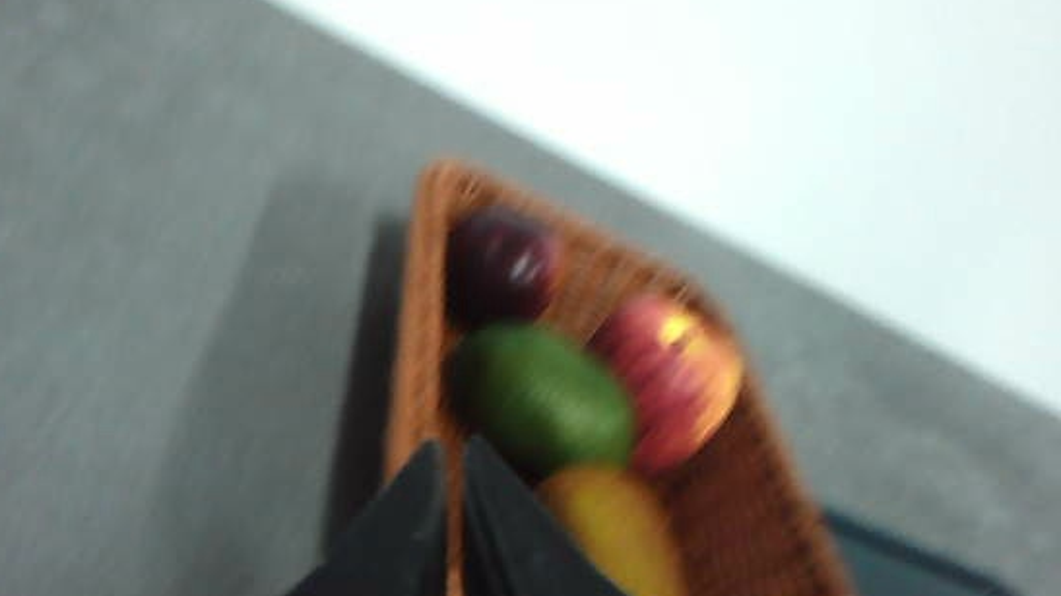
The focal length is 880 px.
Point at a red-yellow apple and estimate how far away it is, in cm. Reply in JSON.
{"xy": [674, 373], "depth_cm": 38.6}
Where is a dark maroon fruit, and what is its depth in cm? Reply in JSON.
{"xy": [497, 266], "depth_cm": 41.5}
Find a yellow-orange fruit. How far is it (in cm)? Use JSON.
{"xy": [617, 534], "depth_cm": 30.0}
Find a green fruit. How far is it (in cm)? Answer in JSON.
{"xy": [547, 395], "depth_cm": 35.1}
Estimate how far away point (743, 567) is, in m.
0.36
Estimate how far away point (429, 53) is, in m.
0.73
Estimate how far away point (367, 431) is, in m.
0.36
